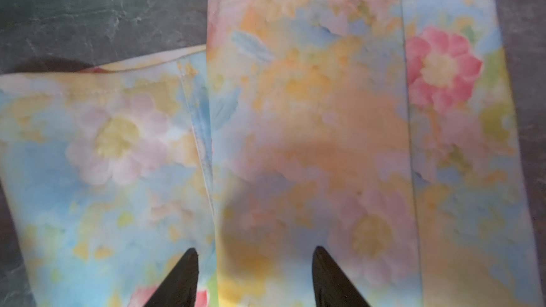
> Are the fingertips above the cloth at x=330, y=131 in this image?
no
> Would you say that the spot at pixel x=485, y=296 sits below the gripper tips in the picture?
yes
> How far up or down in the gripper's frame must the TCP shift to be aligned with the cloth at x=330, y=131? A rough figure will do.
up by 4 centimeters
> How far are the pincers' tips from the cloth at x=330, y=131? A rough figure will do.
8 centimeters
